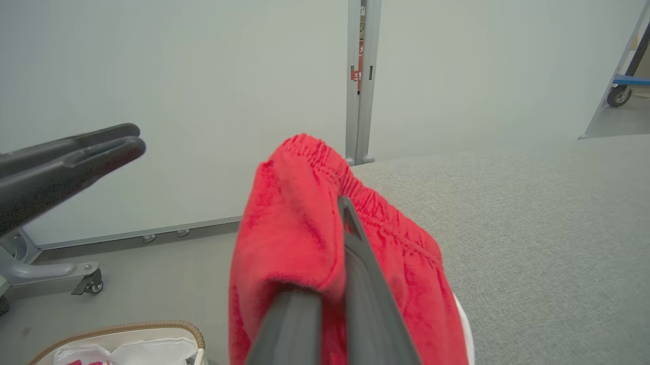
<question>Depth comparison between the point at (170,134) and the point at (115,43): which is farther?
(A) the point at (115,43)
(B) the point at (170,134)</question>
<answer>(B)</answer>
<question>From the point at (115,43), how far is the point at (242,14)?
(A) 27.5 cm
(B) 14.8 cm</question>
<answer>(A)</answer>
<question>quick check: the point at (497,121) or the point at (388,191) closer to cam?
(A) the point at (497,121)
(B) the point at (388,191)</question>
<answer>(B)</answer>
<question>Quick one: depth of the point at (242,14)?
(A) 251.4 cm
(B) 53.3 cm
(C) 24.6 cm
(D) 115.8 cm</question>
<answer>(B)</answer>
